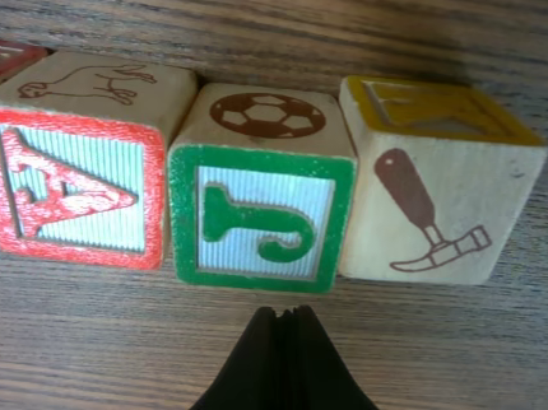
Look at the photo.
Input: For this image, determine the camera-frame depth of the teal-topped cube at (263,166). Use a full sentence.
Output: Along the camera's viewing axis, the teal-topped cube at (263,166) is 6.4 cm out.
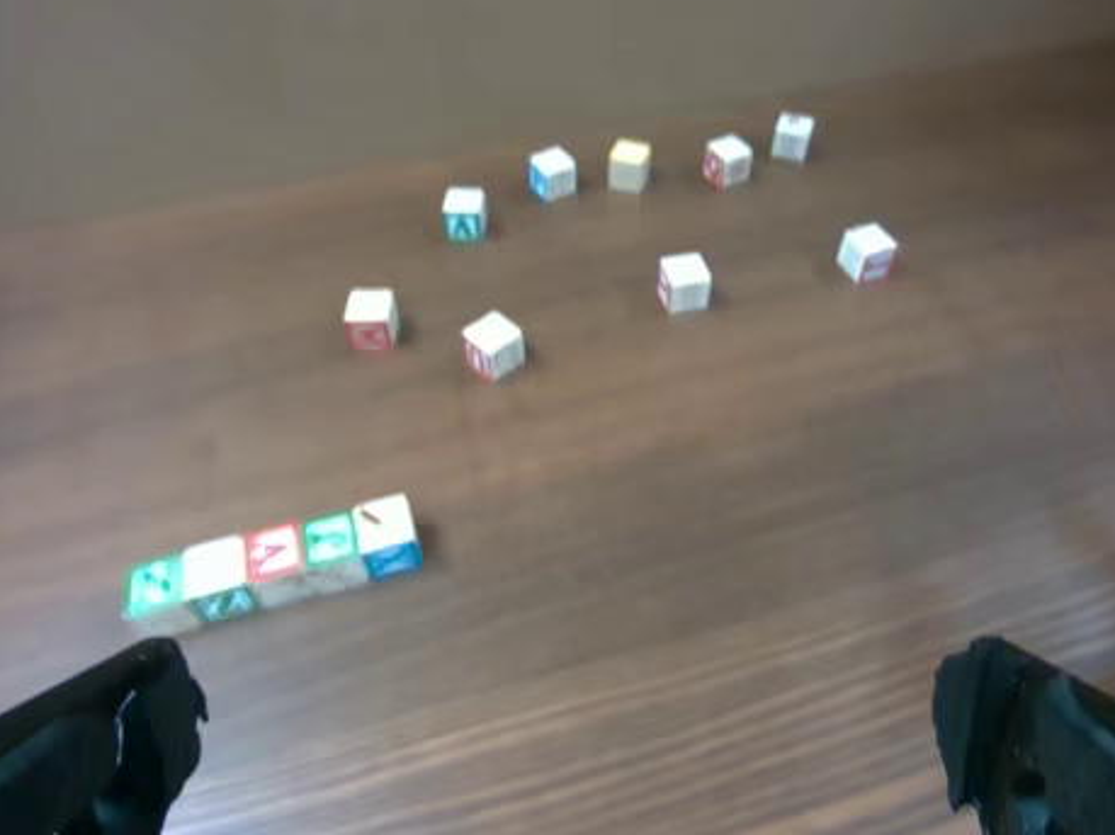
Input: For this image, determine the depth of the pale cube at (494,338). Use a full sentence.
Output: Along the camera's viewing axis, the pale cube at (494,338) is 52.6 cm out.
